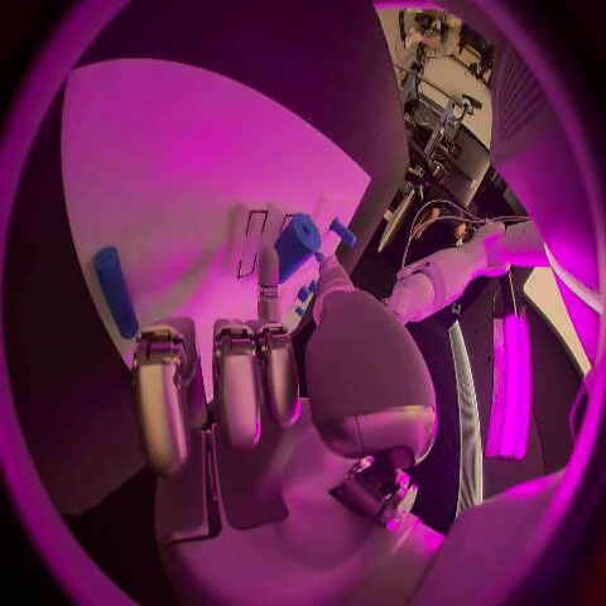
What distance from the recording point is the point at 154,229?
77mm

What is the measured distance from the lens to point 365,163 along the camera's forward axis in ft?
0.75

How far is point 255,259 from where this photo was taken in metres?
0.15

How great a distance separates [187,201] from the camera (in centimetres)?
8.6

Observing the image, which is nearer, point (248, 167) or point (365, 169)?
point (248, 167)

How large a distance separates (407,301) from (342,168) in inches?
10.42

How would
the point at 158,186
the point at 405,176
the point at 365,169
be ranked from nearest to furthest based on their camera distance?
1. the point at 158,186
2. the point at 365,169
3. the point at 405,176

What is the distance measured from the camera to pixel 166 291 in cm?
10.6

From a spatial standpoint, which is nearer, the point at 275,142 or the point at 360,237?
the point at 275,142

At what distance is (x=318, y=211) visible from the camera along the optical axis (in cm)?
21.0

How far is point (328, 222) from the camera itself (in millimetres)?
250

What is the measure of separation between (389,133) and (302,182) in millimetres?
236

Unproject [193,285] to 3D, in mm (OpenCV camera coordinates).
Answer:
(-88, -12, 126)

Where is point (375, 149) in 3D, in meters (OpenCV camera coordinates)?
(0.132, -0.211, 0.227)

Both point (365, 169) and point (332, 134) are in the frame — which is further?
point (365, 169)

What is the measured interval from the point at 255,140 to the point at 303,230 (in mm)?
75

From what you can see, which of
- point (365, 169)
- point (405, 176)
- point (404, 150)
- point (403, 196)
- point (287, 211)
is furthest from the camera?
point (403, 196)

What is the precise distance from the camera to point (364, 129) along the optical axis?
0.564ft

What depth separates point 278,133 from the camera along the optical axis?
103mm

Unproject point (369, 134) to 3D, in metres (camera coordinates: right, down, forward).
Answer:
(0.103, -0.195, 0.186)

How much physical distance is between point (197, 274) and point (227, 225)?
0.04 metres

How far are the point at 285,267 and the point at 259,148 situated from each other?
0.09m

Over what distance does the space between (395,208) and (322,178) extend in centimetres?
170.6
